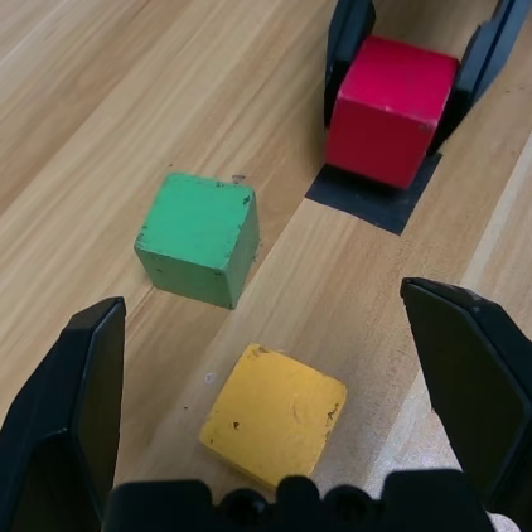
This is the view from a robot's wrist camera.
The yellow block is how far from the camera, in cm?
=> Approx. 16.8 cm
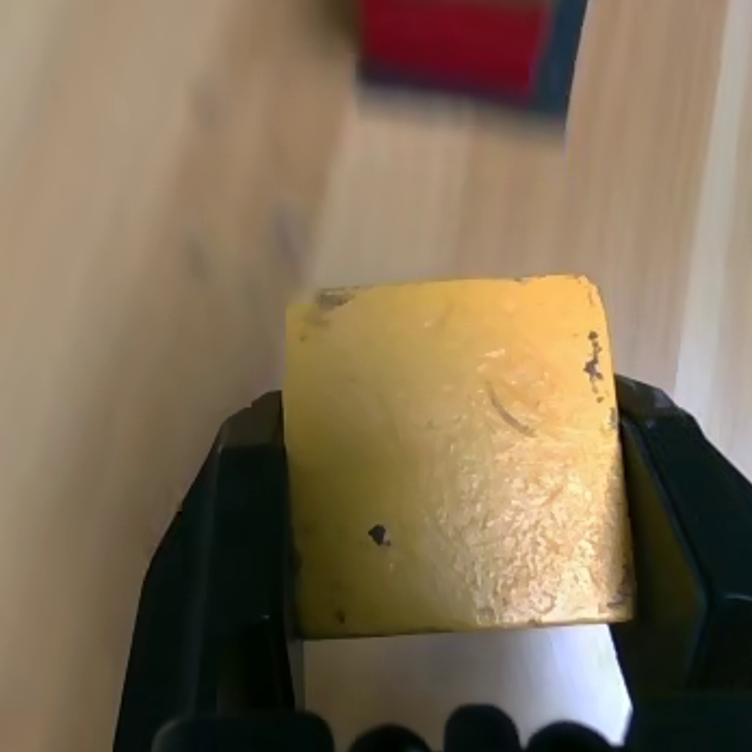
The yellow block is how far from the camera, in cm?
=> Approx. 10.5 cm
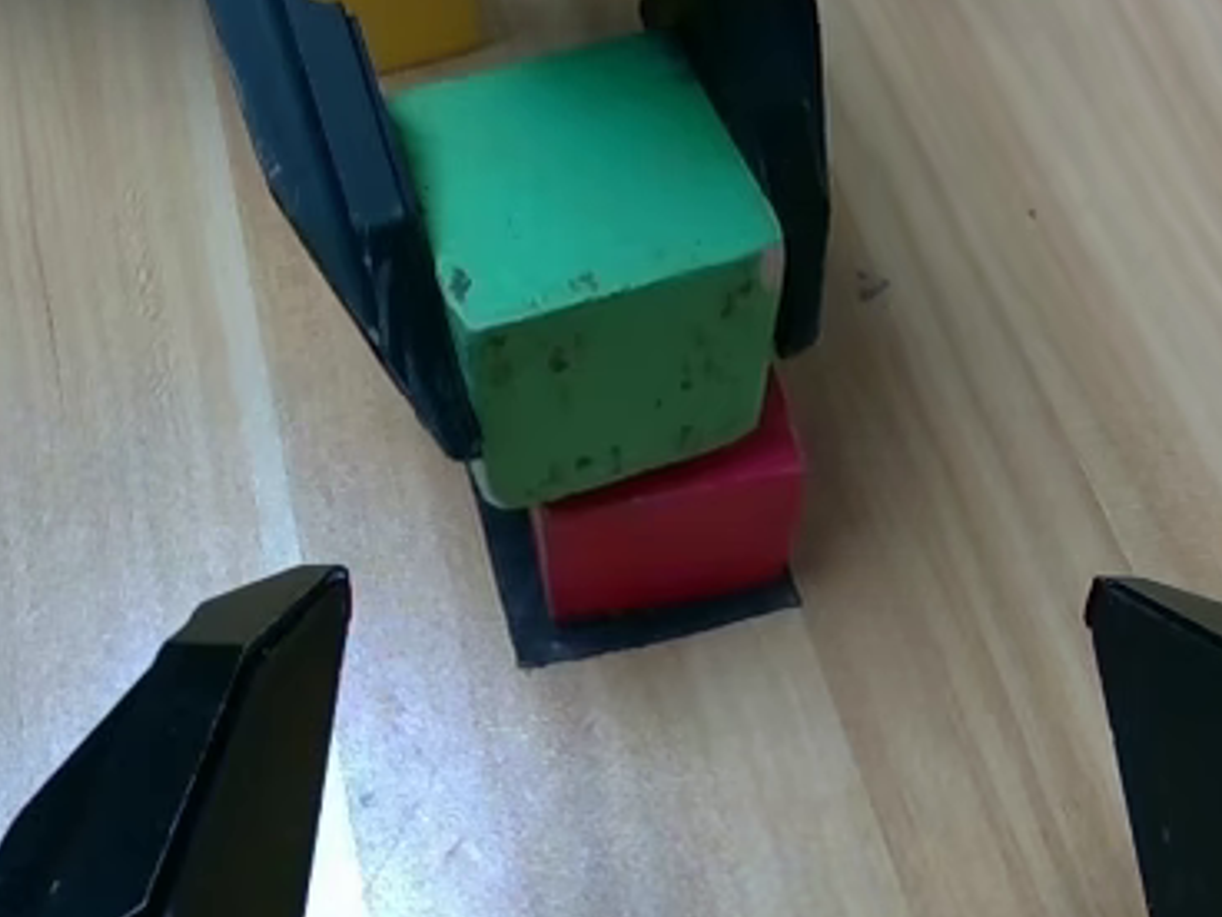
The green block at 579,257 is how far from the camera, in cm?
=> Approx. 16.2 cm
